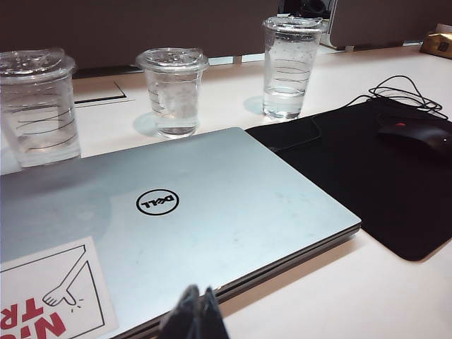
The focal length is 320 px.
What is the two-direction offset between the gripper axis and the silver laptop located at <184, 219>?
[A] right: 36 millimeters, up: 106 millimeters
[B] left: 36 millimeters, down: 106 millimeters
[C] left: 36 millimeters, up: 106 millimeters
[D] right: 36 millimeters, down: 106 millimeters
[B]
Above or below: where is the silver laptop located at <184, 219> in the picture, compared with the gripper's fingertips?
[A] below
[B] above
[B]
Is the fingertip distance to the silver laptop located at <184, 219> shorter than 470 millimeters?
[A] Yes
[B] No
[A]
